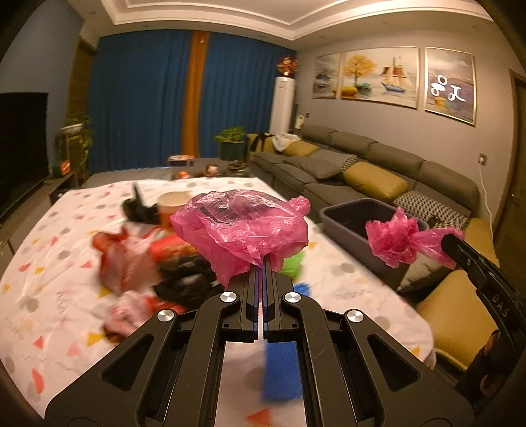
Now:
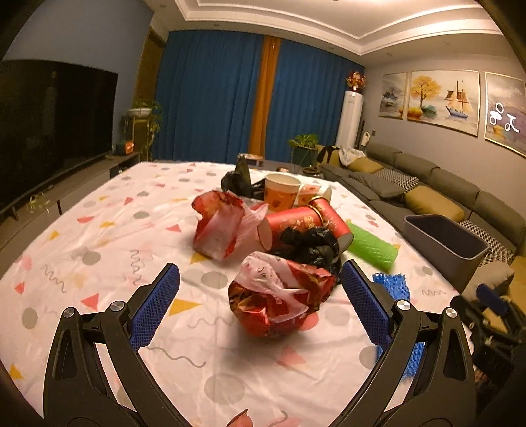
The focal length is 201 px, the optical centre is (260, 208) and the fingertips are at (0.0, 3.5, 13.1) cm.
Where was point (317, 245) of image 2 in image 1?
[183, 277]
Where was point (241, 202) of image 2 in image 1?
[126, 238]
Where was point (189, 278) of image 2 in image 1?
[97, 312]
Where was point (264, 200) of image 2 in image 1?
[159, 223]
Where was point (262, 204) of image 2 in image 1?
[154, 229]
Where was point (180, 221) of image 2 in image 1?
[92, 256]
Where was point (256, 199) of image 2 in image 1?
[152, 224]
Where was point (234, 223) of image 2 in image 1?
[121, 259]
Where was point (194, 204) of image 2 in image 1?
[93, 243]
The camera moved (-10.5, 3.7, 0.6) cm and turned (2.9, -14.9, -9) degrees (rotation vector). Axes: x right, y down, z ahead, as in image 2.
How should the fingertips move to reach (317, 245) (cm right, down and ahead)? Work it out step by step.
Same point in image 1: (183, 277)
Lens distortion: too large to triangulate
Depth by eye ≈ 22.2 cm
Right of the camera ≈ 6.5 cm
Down from the camera ≈ 4.3 cm
Offset = (right, down, depth) − fingertips = (6.5, 4.3, 22.2) − (0.0, 3.5, 13.1) = (6.5, 0.8, 9.1) cm
Between the fingers? no
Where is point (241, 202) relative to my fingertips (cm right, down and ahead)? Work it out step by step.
Same point in image 1: (126, 238)
Lens distortion: too large to triangulate
Depth by eye ≈ 25.3 cm
Right of the camera = (x − centre x) × depth ÷ focal length = (241 − 260) × 25.3 ÷ 201 = -2.4 cm
Down from the camera = (y − centre y) × depth ÷ focal length = (202 − 208) × 25.3 ÷ 201 = -0.8 cm
Offset = (right, down, depth) − fingertips = (-2.4, -0.8, 25.3) − (0.0, 3.5, 13.1) = (-2.4, -4.3, 12.2) cm
Between the fingers? no
